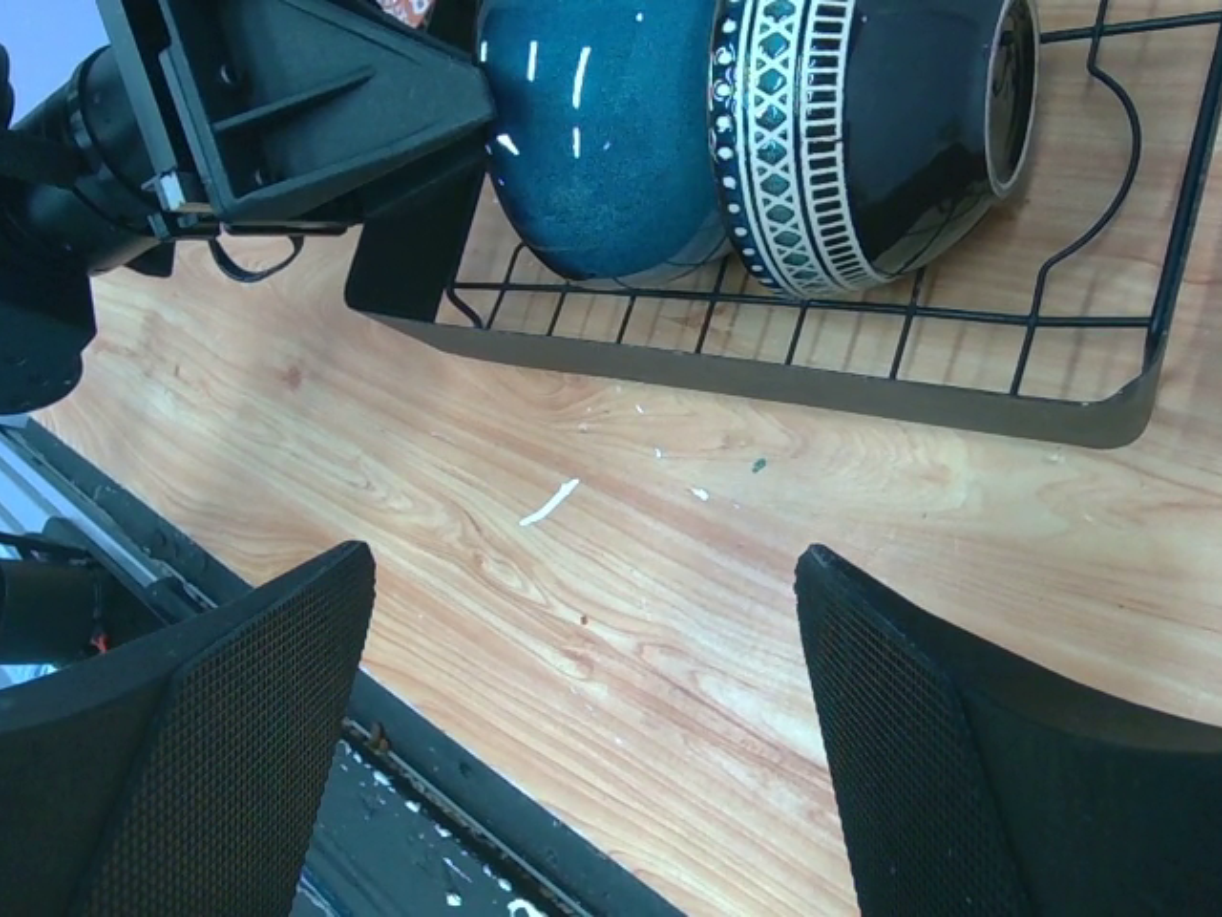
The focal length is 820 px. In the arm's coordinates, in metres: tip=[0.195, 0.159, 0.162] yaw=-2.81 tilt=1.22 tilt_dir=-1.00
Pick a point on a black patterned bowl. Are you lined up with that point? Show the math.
Black patterned bowl: pixel (873, 94)
Where the gripper would land if lowered vertically: (845, 621)
Error right in the image ≈ 0.049 m
Error up in the image ≈ 0.113 m
Image right, in the arm's axes = (cos(yaw), sin(yaw)) = (cos(-2.81), sin(-2.81)) = (-0.946, -0.326)
Image up, in the arm's axes = (-sin(yaw), cos(yaw)) = (0.326, -0.946)
Move = error right × image right + error up × image up = 0.049 × (-0.946, -0.326) + 0.113 × (0.326, -0.946) = (-0.010, -0.123) m
Target = tip + move = (0.195, 0.159) + (-0.010, -0.123) = (0.185, 0.036) m
Distance to move = √((-0.010)² + (-0.123)²) = 0.123 m
Lined up (within 0.02 m)? 0.123 ≥ 0.02, so no
